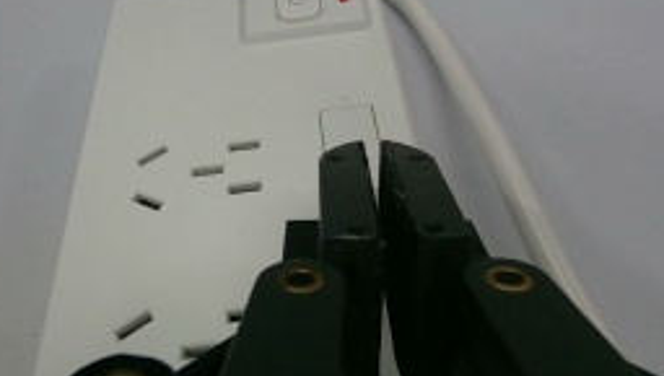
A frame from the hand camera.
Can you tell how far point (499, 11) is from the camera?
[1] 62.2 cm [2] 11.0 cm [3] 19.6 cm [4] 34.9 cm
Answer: [3] 19.6 cm
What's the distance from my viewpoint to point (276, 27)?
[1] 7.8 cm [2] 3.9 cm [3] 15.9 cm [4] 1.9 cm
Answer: [3] 15.9 cm
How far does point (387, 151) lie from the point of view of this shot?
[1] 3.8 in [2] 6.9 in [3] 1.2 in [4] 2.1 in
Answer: [1] 3.8 in
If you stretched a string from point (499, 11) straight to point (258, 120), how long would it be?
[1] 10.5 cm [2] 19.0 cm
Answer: [1] 10.5 cm
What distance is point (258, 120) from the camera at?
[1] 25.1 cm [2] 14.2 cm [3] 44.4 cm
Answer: [2] 14.2 cm
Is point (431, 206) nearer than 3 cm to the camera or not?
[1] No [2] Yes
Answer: [1] No
